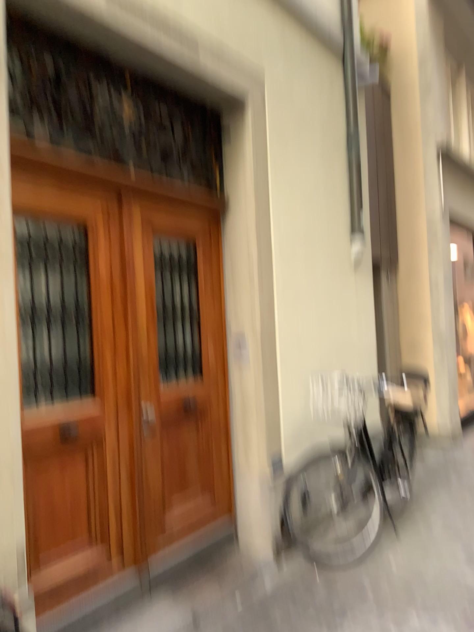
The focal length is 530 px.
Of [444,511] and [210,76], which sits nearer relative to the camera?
[210,76]

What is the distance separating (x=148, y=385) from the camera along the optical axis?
2.81 metres

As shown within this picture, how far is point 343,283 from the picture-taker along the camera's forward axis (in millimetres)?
4328

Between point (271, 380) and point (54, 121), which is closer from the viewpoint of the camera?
point (54, 121)

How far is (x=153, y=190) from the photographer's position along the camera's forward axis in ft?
9.45

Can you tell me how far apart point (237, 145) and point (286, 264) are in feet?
2.70

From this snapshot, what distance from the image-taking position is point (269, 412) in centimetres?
337

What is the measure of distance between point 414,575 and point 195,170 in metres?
2.67

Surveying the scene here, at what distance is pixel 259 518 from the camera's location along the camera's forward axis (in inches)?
131

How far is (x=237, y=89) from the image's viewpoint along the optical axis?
3.20 m

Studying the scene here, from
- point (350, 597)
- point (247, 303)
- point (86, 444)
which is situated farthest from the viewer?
point (247, 303)

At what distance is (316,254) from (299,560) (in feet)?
6.81

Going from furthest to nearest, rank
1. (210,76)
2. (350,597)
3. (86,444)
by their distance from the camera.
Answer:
(210,76) → (350,597) → (86,444)

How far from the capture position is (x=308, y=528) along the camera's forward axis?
3.30 meters

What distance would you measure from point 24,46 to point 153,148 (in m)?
0.77

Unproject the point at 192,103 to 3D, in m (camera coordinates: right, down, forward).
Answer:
(-0.29, -1.33, 3.34)

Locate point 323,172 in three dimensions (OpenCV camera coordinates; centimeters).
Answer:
(66, -109, 409)

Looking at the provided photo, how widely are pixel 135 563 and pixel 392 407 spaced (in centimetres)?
226

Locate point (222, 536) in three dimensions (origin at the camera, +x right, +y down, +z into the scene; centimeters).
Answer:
(-10, 138, 329)

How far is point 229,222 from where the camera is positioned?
10.8ft

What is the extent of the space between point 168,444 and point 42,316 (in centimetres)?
108

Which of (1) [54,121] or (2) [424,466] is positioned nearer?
(1) [54,121]

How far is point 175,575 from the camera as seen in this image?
2873mm
